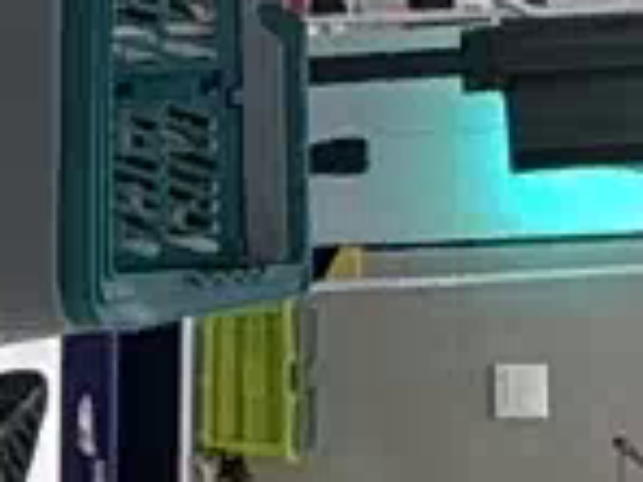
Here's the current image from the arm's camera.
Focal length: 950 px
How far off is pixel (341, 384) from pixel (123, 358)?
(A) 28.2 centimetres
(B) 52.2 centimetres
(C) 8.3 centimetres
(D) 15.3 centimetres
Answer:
(B)
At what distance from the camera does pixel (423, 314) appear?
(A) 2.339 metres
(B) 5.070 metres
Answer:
(A)
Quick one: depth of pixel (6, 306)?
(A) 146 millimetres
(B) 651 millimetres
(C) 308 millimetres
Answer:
(C)
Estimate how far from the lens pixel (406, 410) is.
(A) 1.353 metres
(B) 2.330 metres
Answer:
(B)
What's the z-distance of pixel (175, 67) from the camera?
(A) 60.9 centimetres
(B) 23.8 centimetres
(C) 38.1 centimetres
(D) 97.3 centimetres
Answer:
(A)
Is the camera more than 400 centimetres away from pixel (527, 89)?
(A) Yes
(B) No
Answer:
(B)
